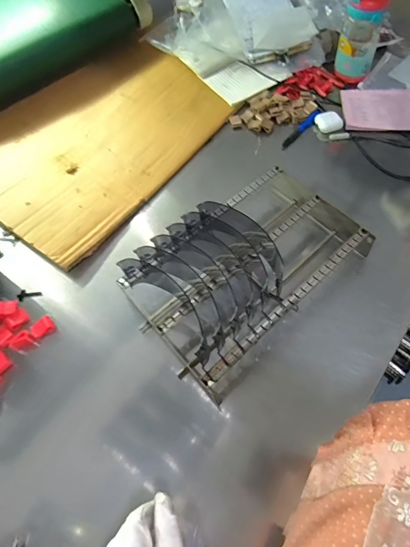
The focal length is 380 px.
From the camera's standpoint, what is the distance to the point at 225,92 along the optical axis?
2.503 feet

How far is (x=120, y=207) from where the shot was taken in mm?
643

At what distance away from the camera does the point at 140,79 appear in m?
0.778

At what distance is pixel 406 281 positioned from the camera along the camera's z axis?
1.775 feet

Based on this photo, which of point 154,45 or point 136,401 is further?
point 136,401

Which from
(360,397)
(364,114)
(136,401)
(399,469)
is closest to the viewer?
(399,469)

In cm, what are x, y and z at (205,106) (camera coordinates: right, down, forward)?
(0.2, -34.5, 74.6)

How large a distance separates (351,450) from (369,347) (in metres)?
0.237

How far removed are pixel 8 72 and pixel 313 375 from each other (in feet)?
2.436

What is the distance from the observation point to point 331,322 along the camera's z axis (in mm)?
540

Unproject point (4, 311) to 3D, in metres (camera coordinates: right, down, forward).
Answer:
(-0.277, 0.047, 0.574)

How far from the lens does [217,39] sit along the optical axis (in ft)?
2.517

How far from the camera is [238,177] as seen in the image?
69.8 centimetres

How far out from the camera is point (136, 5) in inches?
29.49

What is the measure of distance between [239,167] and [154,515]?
54.5cm

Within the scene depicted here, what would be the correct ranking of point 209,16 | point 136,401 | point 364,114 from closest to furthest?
1. point 364,114
2. point 209,16
3. point 136,401

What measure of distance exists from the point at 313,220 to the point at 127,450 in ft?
2.758

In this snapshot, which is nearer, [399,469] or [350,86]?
[399,469]

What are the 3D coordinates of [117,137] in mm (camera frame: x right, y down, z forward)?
(-164, -264, 719)

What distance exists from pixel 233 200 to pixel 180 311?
0.193 meters

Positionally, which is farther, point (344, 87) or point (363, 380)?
point (344, 87)

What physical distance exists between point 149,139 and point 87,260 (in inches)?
10.70

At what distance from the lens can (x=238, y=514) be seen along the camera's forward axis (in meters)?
1.062
